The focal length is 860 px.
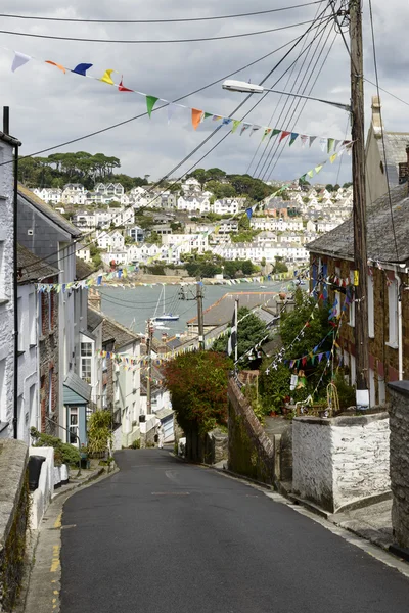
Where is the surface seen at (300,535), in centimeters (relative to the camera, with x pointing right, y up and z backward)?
(137, -330, -1236)

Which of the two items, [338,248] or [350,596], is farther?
[338,248]

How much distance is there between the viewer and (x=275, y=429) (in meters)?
26.0

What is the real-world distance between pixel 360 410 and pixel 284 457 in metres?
4.66

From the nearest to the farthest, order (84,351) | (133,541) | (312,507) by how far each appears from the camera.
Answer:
(133,541)
(312,507)
(84,351)

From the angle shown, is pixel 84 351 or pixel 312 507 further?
pixel 84 351

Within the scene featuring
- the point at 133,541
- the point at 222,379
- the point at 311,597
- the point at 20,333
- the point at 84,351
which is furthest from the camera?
the point at 84,351

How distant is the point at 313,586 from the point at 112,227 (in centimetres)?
1581

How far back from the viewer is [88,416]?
124 feet

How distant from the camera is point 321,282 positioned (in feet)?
105

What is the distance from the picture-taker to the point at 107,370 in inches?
1919

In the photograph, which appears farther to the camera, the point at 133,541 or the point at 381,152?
the point at 381,152

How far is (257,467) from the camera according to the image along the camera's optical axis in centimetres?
2278

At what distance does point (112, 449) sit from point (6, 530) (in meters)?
42.3

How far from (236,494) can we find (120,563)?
8.69m

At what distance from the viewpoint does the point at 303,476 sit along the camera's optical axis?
16.8 meters

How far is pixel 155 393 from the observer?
74.6m

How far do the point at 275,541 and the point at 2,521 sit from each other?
17.0 feet

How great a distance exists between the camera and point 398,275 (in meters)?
21.1

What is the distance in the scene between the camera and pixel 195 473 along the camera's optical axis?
2823cm

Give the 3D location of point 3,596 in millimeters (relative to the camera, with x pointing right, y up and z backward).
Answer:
(-1676, -2418, -7172)

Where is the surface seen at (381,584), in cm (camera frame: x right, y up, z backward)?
(190, -298, -920)

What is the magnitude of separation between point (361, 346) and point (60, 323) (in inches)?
735
